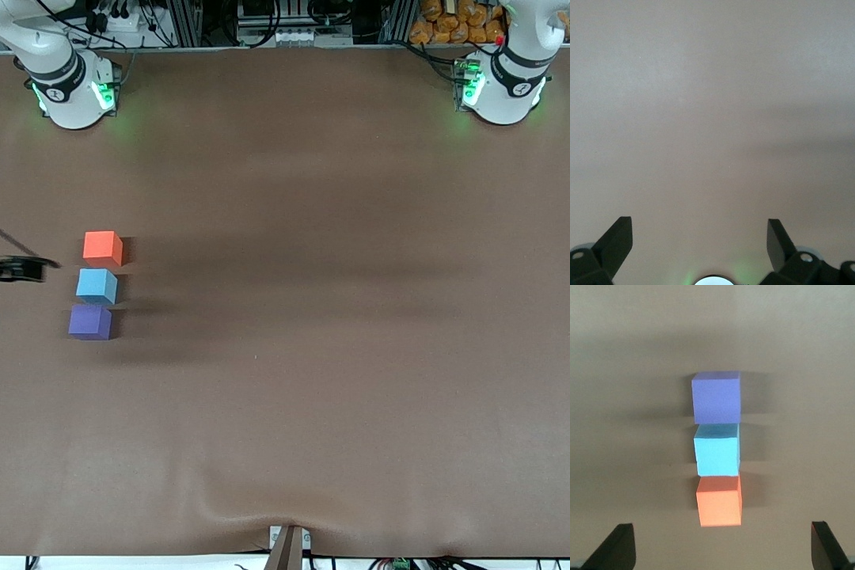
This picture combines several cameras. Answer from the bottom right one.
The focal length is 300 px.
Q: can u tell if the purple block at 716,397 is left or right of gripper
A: With the gripper as reference, the purple block at 716,397 sits to the left.
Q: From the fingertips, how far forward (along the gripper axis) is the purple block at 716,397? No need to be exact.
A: The forward distance from the fingertips along the gripper's axis to the purple block at 716,397 is 23 centimeters.
